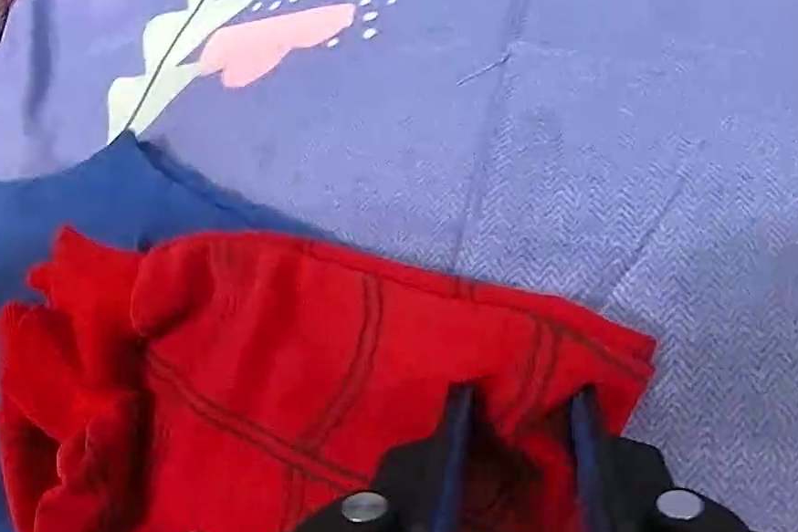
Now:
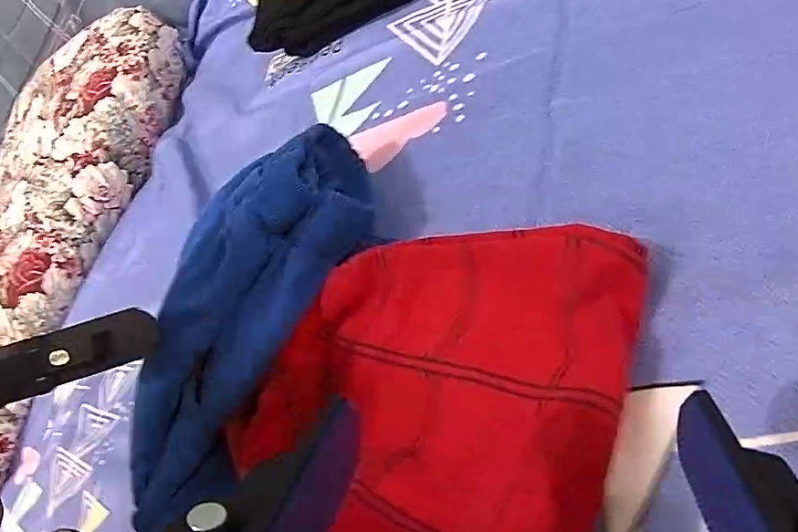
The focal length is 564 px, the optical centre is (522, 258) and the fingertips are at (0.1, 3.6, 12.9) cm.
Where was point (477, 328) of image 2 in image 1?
[368, 410]
